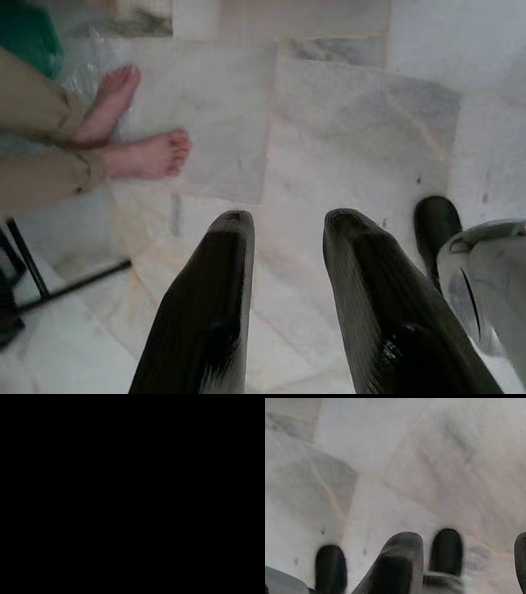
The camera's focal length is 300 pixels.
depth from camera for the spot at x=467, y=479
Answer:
Roughly 26.1 in.
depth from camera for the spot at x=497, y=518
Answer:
Roughly 25.4 in.
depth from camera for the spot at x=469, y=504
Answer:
Roughly 25.9 in.
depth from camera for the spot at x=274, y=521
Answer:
Roughly 28.6 in.
